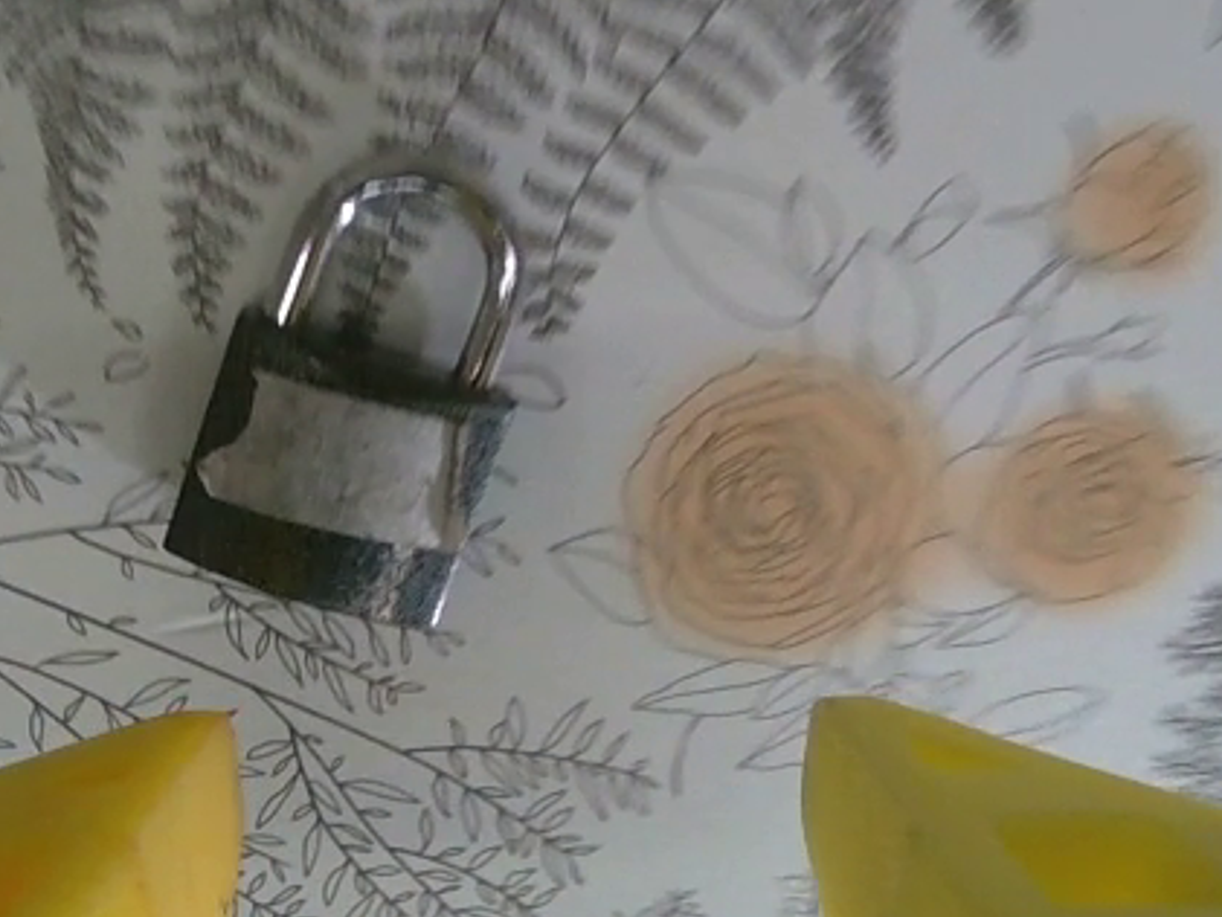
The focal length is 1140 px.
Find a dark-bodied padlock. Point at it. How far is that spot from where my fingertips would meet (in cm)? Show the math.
Where the fingertips would meet: pixel (525, 760), depth ≈ 9.4 cm
Dark-bodied padlock: pixel (341, 462), depth ≈ 12.1 cm
Forward = object depth - fingertip depth = 12.1 - 9.4 = 2.7 cm
Right of the fingertips ≈ -1.9 cm
Down from the fingertips ≈ -2.2 cm
Total distance = √(forward² + right² + down²) = √(2.7² + (-1.9)² + (-2.2)²) = 4.0 cm
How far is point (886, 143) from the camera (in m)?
0.133
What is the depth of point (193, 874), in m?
0.082
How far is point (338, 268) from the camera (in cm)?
12.9
